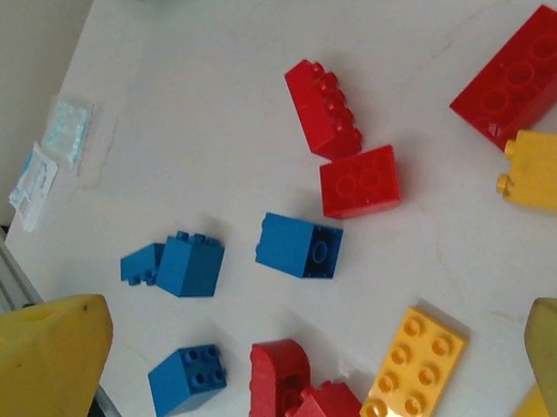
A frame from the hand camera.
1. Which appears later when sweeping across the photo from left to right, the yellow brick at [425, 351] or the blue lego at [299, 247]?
the yellow brick
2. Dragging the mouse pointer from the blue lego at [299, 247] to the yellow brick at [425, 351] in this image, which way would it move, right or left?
right
